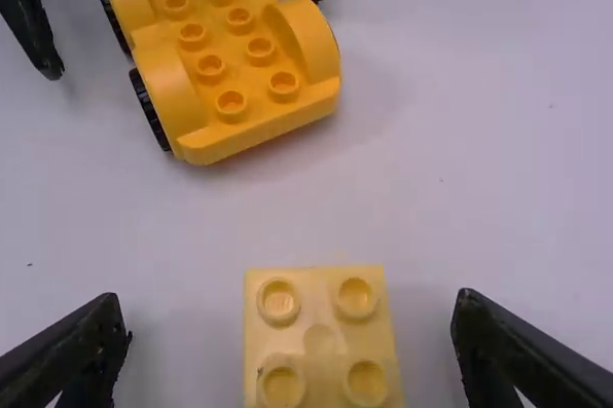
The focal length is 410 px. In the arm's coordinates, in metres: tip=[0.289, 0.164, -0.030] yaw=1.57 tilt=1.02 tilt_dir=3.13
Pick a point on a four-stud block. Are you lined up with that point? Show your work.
Four-stud block: pixel (324, 347)
Going straight down, the gripper lands at: (289, 313)
Offset right in the image ≈ 0.007 m
Offset up in the image ≈ -0.009 m
Image right, in the arm's axes = (cos(yaw), sin(yaw)) = (cos(1.57), sin(1.57)) = (0.001, 1.000)
Image up, in the arm's axes = (-sin(yaw), cos(yaw)) = (-1.000, 0.001)
Move = offset right × image right + offset up × image up = 0.007 × (0.001, 1.000) + (-0.009) × (-1.000, 0.001) = (0.009, 0.007) m
New position = tip + move = (0.289, 0.164) + (0.009, 0.007) = (0.298, 0.171) m
Distance to move = √(0.009² + 0.007²) = 0.011 m
Lined up (within 0.02 m)? 0.011 < 0.02, so yes
